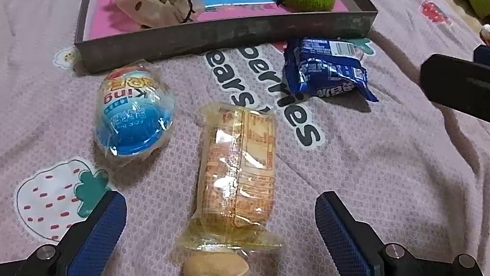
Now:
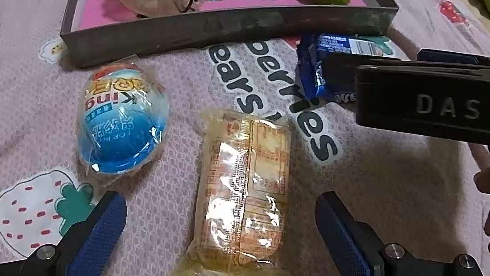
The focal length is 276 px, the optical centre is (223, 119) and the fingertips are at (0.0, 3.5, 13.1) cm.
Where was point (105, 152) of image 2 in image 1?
[122, 138]
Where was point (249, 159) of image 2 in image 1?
[241, 142]
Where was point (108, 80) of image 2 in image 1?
[123, 79]
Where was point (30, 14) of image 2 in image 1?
[42, 25]
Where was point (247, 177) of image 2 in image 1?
[240, 155]
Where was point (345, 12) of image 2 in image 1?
[327, 17]
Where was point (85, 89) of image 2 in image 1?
[102, 88]
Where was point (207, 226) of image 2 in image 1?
[207, 194]
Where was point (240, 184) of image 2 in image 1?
[234, 161]
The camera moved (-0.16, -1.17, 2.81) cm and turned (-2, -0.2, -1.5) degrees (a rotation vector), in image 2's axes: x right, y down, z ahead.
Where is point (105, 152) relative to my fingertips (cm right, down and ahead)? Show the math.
Match in image 1: (122, 138)
Lens distortion: too large to triangulate
Depth by eye ~ 11.9 cm
Right of the camera ~ -5.4 cm
Down from the camera ~ 1.5 cm
From the fingertips = (right, down, depth) - fingertips = (-5.4, 1.5, 11.9) - (0.0, 3.5, 13.1) = (-5.4, -2.0, -1.2) cm
Is that point where the fingertips would close? no
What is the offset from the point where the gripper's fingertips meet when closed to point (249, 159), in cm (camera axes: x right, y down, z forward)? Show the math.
Match in image 1: (241, 142)
Lens distortion: small
Corrected for the turn = (241, 142) rotated by (2, 0.2, 1.5) degrees = (241, 133)
Shift in y = 133 - 159 = -26 px
Pixels from centre = 133 - 119 = 14 px
Depth = (focal length * move down - pixels from centre * move ahead) / shift = (276 * (-1.17) - 14 * 2.81) / (-26) = (-322.92 - 39.34) / (-26) = -362.26 / (-26) = 13.9 cm
Right of the camera = (x - centre x) * depth / focal length = (249 - 223) * 13.9 / 276 = 1.3 cm
Down from the camera = (y - centre y) * depth / focal length = (159 - 119) * 13.9 / 276 = 2.0 cm
From the fingertips = (right, down, depth) - fingertips = (1.3, 2.0, 13.9) - (0.0, 3.5, 13.1) = (1.3, -1.5, 0.8) cm
Is that point where the fingertips would close? maybe
